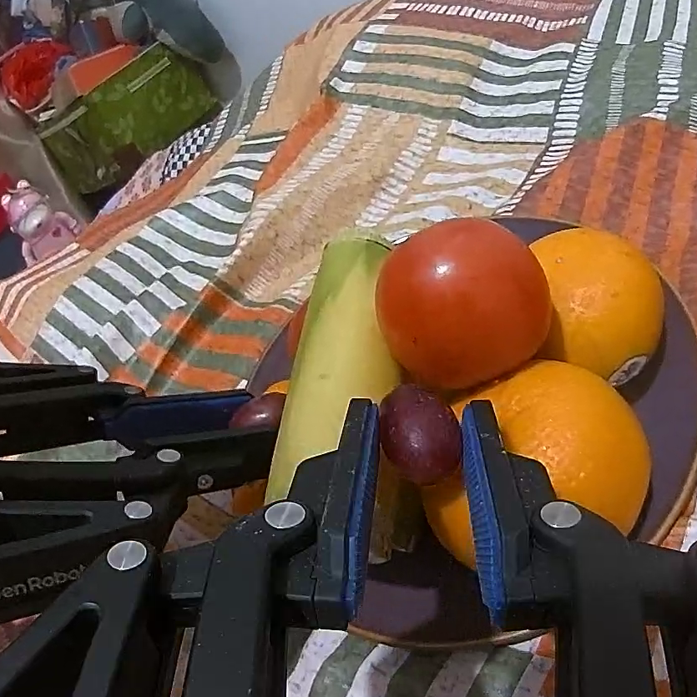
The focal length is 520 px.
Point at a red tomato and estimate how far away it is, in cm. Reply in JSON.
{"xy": [463, 295], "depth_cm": 13.1}
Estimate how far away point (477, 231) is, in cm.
13.9
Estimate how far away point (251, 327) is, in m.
0.270
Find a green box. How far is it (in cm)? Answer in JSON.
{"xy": [148, 103], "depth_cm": 128.2}
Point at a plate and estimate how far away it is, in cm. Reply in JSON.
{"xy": [421, 600], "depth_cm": 14.4}
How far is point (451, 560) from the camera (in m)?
0.153
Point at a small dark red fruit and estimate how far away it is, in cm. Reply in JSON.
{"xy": [417, 431], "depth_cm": 11.8}
